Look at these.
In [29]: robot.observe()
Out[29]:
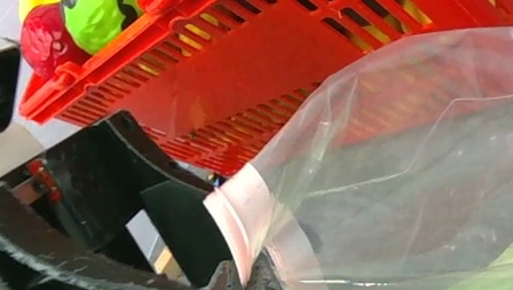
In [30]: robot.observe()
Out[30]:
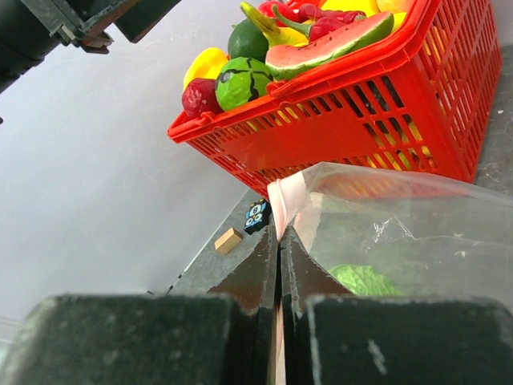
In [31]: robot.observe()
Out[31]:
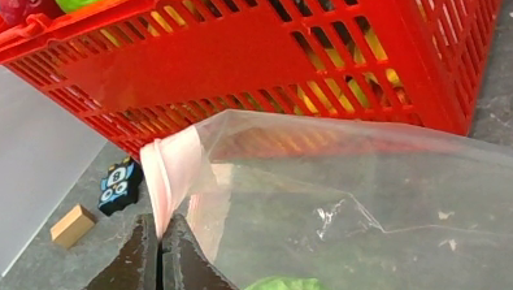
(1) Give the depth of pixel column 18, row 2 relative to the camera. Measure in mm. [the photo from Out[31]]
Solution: The camera is separated from pixel column 18, row 2 by 471 mm.
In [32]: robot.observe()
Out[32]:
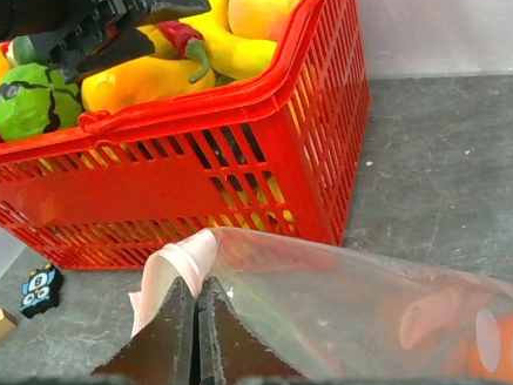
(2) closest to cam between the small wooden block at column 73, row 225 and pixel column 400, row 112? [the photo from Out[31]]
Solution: In the depth comparison of the small wooden block at column 73, row 225 and pixel column 400, row 112, the closer one is pixel column 400, row 112.
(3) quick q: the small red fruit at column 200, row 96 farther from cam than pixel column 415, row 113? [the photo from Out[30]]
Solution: yep
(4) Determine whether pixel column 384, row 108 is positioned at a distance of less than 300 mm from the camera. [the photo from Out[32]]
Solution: nope
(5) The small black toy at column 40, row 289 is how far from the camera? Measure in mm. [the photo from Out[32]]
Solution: The small black toy at column 40, row 289 appears at a camera distance of 623 mm.
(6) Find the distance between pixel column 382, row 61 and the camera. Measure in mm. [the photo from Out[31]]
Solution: By my estimate, pixel column 382, row 61 is 378 mm from the camera.
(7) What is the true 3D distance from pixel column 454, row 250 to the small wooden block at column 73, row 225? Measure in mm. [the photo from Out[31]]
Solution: The direct distance between pixel column 454, row 250 and the small wooden block at column 73, row 225 works out to 431 mm.
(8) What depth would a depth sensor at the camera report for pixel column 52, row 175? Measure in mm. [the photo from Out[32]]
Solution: The estimated depth of pixel column 52, row 175 from the camera is 450 mm.
